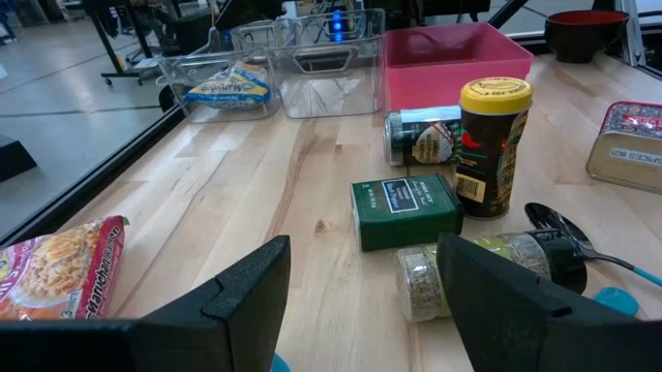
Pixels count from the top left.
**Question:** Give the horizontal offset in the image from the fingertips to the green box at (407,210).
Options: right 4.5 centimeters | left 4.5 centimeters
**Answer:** right 4.5 centimeters

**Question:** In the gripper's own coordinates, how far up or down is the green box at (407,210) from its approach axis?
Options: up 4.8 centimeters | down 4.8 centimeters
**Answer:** down 4.8 centimeters

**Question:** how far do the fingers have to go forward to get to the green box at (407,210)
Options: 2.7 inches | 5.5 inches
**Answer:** 5.5 inches

